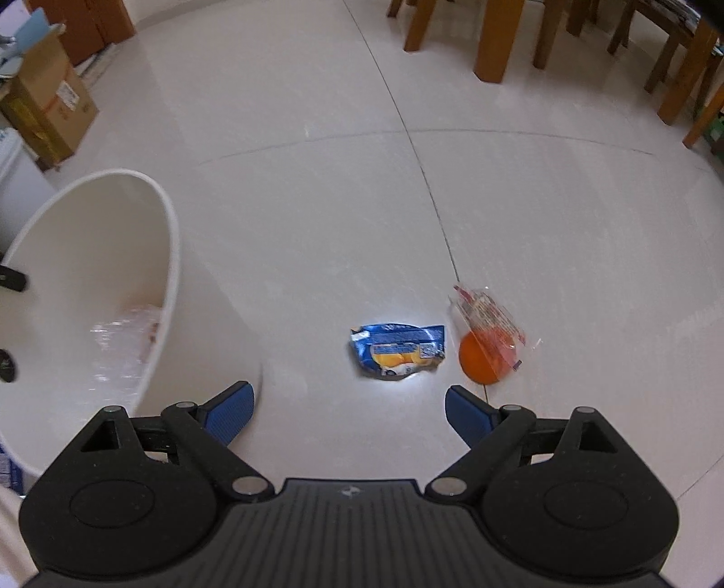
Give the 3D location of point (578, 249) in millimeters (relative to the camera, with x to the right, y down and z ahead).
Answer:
(371, -115, 460)

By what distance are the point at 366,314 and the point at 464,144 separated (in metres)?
0.375

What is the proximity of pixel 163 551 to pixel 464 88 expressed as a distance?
845 millimetres

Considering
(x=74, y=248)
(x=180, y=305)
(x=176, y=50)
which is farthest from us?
(x=176, y=50)

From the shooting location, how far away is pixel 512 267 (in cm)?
45.4

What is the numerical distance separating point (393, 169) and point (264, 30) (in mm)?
818

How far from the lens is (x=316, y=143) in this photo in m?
0.554

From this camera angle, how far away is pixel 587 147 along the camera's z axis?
54.6cm

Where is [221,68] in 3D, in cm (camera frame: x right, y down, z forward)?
(-34.3, -68.0, 70.1)

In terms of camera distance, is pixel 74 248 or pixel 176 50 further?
pixel 176 50

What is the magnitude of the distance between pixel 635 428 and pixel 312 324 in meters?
0.502

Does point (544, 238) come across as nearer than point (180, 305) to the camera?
No

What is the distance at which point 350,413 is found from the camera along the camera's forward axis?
39.6 cm

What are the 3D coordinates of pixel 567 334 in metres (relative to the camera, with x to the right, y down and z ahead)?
(0.306, 0.020, 0.415)

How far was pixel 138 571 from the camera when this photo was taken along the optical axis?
0.033 meters

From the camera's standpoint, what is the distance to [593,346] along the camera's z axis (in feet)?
1.333

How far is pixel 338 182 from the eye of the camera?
1.697 feet

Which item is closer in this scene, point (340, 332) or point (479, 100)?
point (340, 332)

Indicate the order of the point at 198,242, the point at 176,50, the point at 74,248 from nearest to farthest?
the point at 74,248 < the point at 198,242 < the point at 176,50

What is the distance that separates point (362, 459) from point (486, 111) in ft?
2.239

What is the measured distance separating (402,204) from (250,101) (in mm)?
441

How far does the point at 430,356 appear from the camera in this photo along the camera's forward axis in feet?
1.234

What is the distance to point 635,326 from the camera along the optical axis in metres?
0.410
